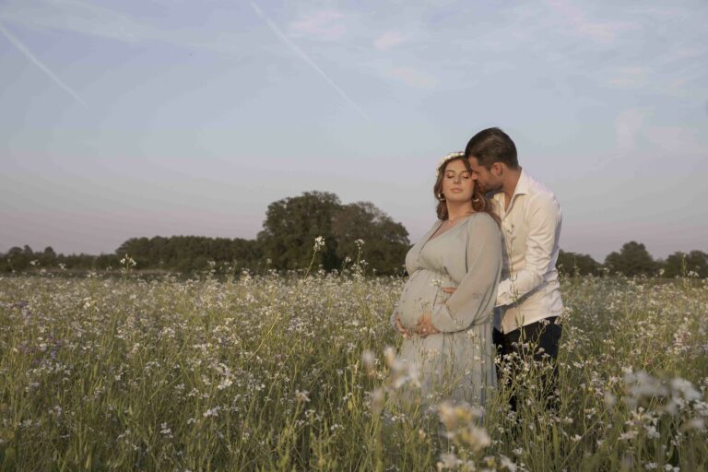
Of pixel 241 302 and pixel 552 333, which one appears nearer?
pixel 552 333

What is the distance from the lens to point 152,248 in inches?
1179

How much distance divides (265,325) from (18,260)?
16.5 metres

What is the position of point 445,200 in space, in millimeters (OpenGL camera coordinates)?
(817, 316, -5375)

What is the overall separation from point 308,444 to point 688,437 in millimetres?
2467

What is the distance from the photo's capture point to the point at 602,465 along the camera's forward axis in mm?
3611

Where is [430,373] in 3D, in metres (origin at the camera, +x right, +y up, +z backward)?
(0.53, -0.96, -4.19)

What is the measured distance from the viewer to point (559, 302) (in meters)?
5.02

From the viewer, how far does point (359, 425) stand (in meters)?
3.52

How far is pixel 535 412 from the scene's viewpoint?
12.3 ft

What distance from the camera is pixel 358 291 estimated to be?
9.55 metres

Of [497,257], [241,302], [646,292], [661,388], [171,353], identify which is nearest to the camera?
[661,388]

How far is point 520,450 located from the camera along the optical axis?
300cm

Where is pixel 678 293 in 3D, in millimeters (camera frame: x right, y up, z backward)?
(5255, -934, -9789)

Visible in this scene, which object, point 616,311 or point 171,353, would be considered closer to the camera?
point 171,353

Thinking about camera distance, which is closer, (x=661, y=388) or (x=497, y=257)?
(x=661, y=388)

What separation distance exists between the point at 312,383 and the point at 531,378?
1962 millimetres

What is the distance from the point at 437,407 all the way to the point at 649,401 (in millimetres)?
1611

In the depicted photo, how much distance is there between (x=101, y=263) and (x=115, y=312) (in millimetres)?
18457

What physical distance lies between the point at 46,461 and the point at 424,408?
2.27 meters

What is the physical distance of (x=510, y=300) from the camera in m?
4.71

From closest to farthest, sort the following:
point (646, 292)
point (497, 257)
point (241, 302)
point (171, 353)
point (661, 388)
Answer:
1. point (661, 388)
2. point (497, 257)
3. point (171, 353)
4. point (241, 302)
5. point (646, 292)

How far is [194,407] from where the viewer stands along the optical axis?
4.39 m
